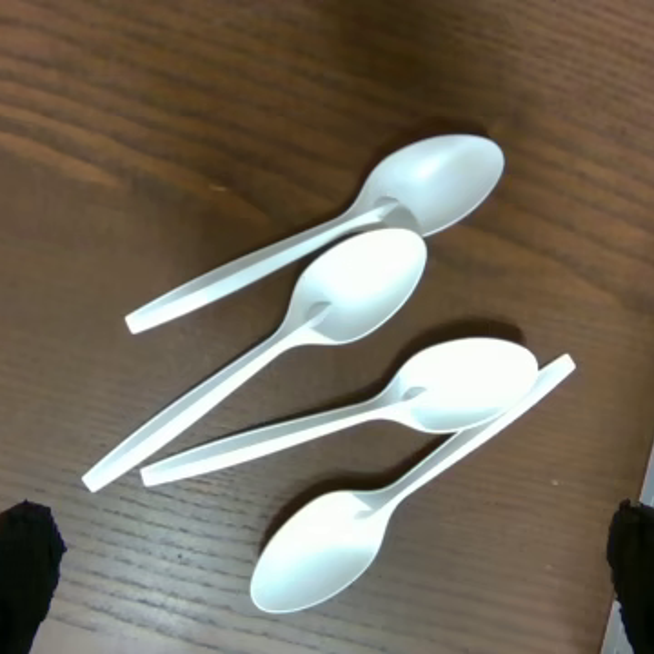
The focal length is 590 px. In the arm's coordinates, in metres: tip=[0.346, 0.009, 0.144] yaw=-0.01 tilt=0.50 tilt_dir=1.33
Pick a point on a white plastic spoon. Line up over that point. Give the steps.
White plastic spoon: at (356, 282)
Where the gripper would land: (277, 418)
Gap right in the image: about 0.031 m
Gap up in the image: about 0.057 m
Image right, in the arm's axes = (cos(yaw), sin(yaw)) = (cos(-0.01), sin(-0.01)) = (1.000, -0.010)
Image up, in the arm's axes = (-sin(yaw), cos(yaw)) = (0.010, 1.000)
Move = gap right * image right + gap up * image up = 0.031 * (1.000, -0.010) + 0.057 * (0.010, 1.000) = (0.032, 0.057) m
Target = tip + move = (0.346, 0.009) + (0.032, 0.057) = (0.378, 0.066) m
Distance to move = sqrt(0.032^2 + 0.057^2) = 0.065 m
Lined up to begin with (within 0.02 m)? 0.065 >= 0.02, so no
